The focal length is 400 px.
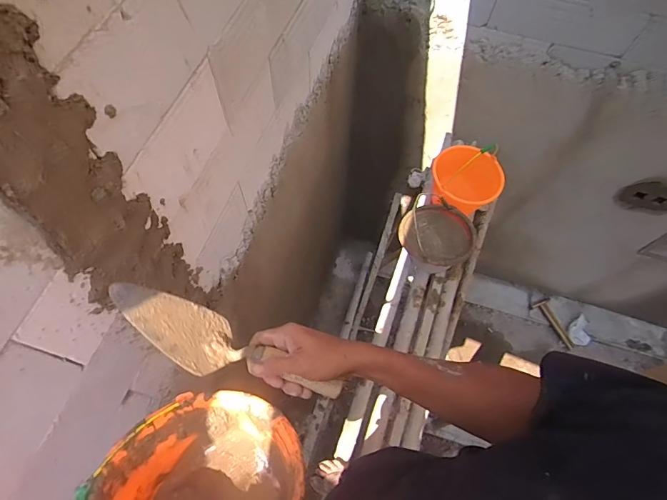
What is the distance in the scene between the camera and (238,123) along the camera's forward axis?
1.002 meters

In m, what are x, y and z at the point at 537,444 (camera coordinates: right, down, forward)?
(0.134, 0.128, 0.262)

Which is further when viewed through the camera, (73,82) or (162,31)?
(162,31)

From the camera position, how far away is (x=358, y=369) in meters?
0.483

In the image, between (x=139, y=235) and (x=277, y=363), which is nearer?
(x=277, y=363)

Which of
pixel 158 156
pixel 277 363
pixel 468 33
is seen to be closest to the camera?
pixel 277 363

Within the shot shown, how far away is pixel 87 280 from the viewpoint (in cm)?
64.3

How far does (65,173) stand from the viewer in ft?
1.707

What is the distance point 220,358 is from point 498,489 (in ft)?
1.169

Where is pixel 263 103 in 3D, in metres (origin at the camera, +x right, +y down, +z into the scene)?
(-0.199, -0.417, 1.140)

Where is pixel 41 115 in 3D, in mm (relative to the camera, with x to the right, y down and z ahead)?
(-341, -157, 466)

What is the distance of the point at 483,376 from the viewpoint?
0.434 metres

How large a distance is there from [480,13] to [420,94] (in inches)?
18.08

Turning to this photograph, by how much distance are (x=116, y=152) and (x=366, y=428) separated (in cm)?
116.1

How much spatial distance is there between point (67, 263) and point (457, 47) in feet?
6.187

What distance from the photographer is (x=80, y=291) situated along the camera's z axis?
0.635 metres

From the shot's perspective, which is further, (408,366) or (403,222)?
(403,222)

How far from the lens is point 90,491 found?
0.547 metres

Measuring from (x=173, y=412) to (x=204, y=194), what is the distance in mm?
491

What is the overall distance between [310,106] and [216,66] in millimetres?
741

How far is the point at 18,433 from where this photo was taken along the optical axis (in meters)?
0.598

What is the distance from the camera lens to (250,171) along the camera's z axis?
1184 millimetres

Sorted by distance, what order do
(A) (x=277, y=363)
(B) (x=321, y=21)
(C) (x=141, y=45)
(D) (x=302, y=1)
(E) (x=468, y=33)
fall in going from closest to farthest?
(A) (x=277, y=363) < (C) (x=141, y=45) < (D) (x=302, y=1) < (B) (x=321, y=21) < (E) (x=468, y=33)
